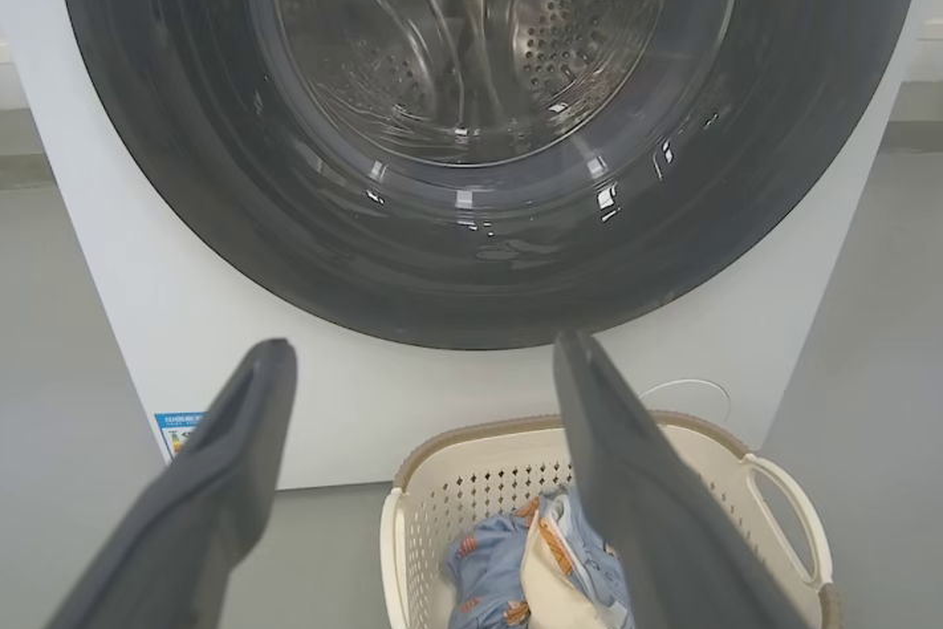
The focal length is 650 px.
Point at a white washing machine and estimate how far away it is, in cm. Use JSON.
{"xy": [464, 28], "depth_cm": 45.4}
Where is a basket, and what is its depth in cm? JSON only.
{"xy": [476, 473], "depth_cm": 55.9}
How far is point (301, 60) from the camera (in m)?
0.436
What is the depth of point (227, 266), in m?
0.486
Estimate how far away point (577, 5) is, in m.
0.449
